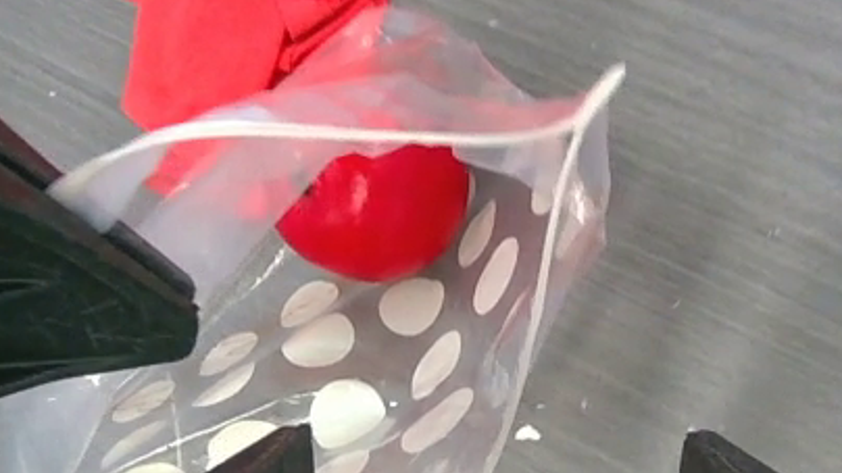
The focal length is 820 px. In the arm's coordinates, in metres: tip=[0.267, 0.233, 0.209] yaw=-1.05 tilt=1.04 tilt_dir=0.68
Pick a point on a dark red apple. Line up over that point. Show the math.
Dark red apple: pixel (376, 219)
Where the gripper would land: (627, 459)
Gap right in the picture ~ -0.081 m
Gap up in the picture ~ 0.087 m
Picture right, in the arm's axes = (cos(yaw), sin(yaw)) = (cos(-1.05), sin(-1.05)) = (0.498, -0.867)
Picture up, in the arm's axes = (-sin(yaw), cos(yaw)) = (0.867, 0.498)
Move = gap right * picture right + gap up * picture up = -0.081 * (0.498, -0.867) + 0.087 * (0.867, 0.498) = (0.035, 0.114) m
Target = tip + move = (0.267, 0.233) + (0.035, 0.114) = (0.302, 0.347) m
Distance to move = sqrt(0.035**2 + 0.114**2) = 0.119 m
Lined up already (within 0.02 m)? 0.119 >= 0.02, so no
